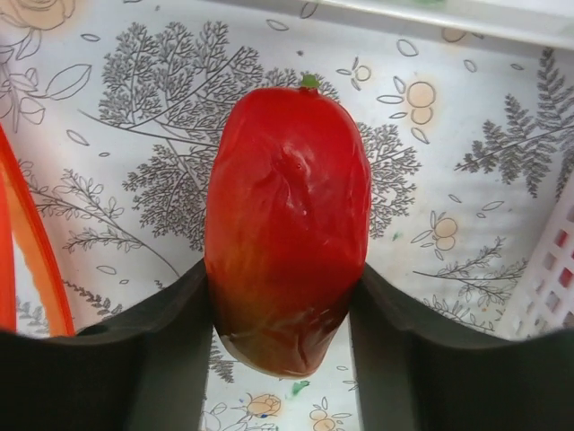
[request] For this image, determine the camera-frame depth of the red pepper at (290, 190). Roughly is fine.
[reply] 10 cm
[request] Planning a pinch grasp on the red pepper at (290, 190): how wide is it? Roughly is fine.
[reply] 5 cm
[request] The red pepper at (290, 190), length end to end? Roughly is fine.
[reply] 9 cm
